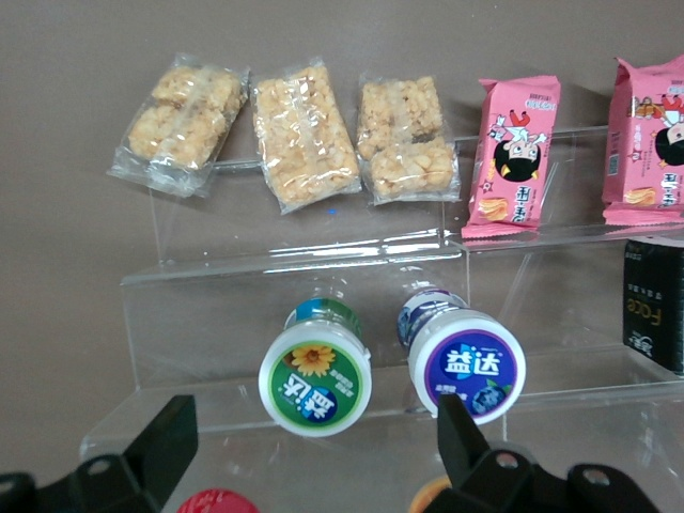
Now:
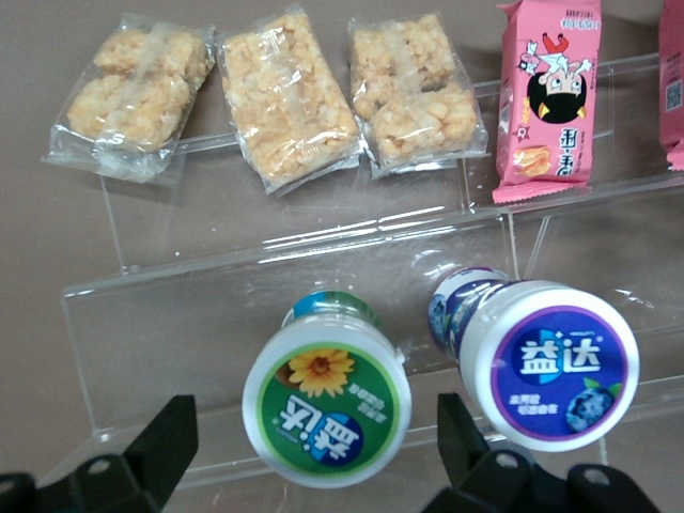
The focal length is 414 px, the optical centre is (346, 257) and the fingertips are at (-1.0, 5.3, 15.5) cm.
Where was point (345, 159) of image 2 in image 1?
[347, 190]
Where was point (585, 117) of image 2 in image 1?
[537, 178]
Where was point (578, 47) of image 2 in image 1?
[537, 123]
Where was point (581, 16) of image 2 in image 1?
[542, 99]
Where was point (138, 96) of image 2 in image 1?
[186, 127]
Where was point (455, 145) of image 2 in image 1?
[435, 189]
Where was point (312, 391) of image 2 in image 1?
[306, 372]
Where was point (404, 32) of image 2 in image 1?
[404, 90]
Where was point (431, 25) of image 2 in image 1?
[426, 86]
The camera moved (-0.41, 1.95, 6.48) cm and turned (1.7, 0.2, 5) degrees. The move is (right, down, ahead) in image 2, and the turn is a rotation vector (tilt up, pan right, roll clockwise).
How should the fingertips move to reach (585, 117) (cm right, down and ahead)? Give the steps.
In image 1: (537, 178)
Lens distortion: small
Corrected for the turn = (537, 178) rotated by (-1.7, -0.2, -5) degrees = (527, 175)
Disparity in x = 527 − 585 = -58 px
Pixels from centre = 527 − 346 = 181 px
Depth = (focal length × move right − pixels from centre × move ahead) / disparity = (414 × (-0.41) − 181 × 6.48) / (-58) = (-169.74 − 1172.88) / (-58) = -1342.62 / (-58) = 23.1 cm
Right of the camera ≈ 13.5 cm
Down from the camera ≈ -7.9 cm
Offset = (right, down, depth) − fingertips = (13.5, -7.9, 23.1) − (-1.0, 5.3, 15.5) = (14.5, -13.2, 7.6) cm
Would the fingertips close on that exact spot? no
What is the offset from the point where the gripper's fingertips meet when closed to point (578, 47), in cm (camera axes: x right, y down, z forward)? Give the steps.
In image 1: (537, 123)
Lens distortion: small
Corrected for the turn = (537, 123) rotated by (-1.7, -0.2, -5) degrees = (522, 121)
Disparity in y = 121 − 47 = 74 px
Pixels from centre = 121 − 257 = -136 px
Depth = (focal length × move down − pixels from centre × move ahead) / disparity = (414 × 1.95 − (-136) × 6.48) / 74 = (807.3 − (-881.28)) / 74 = 1688.58 / 74 = 22.8 cm
Right of the camera ≈ 13.0 cm
Down from the camera ≈ -11.7 cm
Offset = (right, down, depth) − fingertips = (13.0, -11.7, 22.8) − (-1.0, 5.3, 15.5) = (14.0, -17.0, 7.3) cm
Would the fingertips close on that exact spot? no
